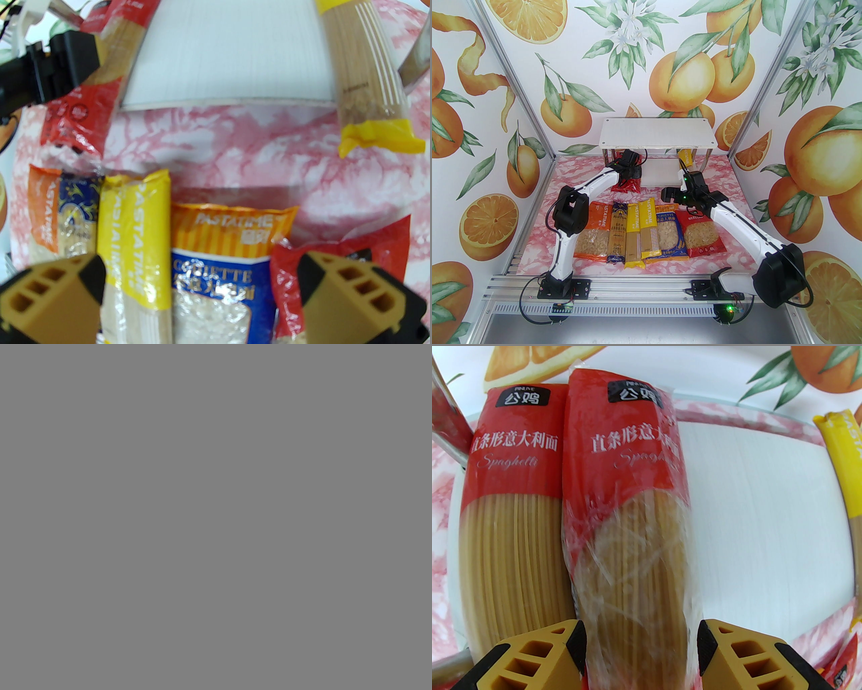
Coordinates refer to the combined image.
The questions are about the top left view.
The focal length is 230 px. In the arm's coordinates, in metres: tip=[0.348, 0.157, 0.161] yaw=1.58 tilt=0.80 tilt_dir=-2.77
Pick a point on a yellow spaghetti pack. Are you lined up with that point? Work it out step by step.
Yellow spaghetti pack: pixel (365, 73)
Spot straight below the gripper: (246, 246)
Offset right in the image: about 0.119 m
Offset up in the image: about 0.125 m
Image right, in the arm's axes = (cos(yaw), sin(yaw)) = (cos(1.58), sin(1.58)) = (-0.009, 1.000)
Image up, in the arm's axes = (-sin(yaw), cos(yaw)) = (-1.000, -0.009)
Move = offset right * image right + offset up * image up = 0.119 * (-0.009, 1.000) + 0.125 * (-1.000, -0.009) = (-0.126, 0.118) m
New position = tip + move = (0.348, 0.157) + (-0.126, 0.118) = (0.222, 0.275) m
Distance to move = sqrt((-0.126)^2 + 0.118^2) = 0.173 m
Lined up (within 0.02 m)? 0.173 >= 0.02, so no
